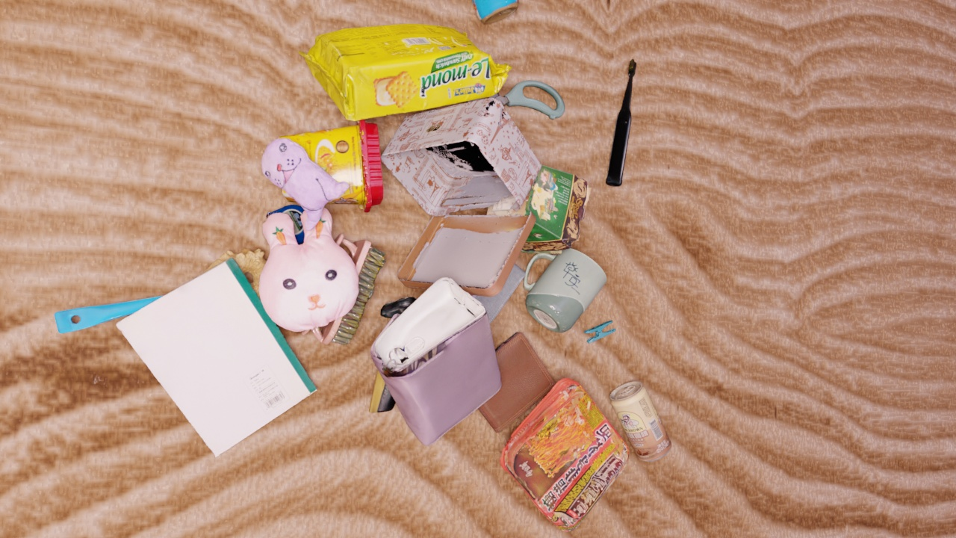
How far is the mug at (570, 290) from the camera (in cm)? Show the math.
Edges: (584, 253), (533, 319)
Real size ≈ 12.4 cm
Apparent size = √((584 - 533)² + (319 - 253)²) = 83 px
Focal length ≈ 690 px
Distance from the camera = focal length · real size / apparent size = 690 · 12.4 / 83 = 103.1 cm
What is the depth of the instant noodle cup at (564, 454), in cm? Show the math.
Edges: (602, 413), (529, 496)
Real size ≈ 16.1 cm
Apparent size = √((602 - 529)² + (496 - 413)²) = 111 px
Distance from the camera = focal length · real size / apparent size = 690 · 16.1 / 111 = 100.1 cm
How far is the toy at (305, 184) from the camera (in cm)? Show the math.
Edges: (268, 144), (334, 200)
Real size ≈ 10.4 cm
Apparent size = √((334 - 268)² + (200 - 144)²) = 87 px
Distance from the camera = focal length · real size / apparent size = 690 · 10.4 / 87 = 82.5 cm
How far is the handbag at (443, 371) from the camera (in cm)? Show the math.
Edges: (384, 386), (485, 309)
Real size ≈ 16.4 cm
Apparent size = √((485 - 384)² + (386 - 309)²) = 127 px
Distance from the camera = focal length · real size / apparent size = 690 · 16.4 / 127 = 89.1 cm
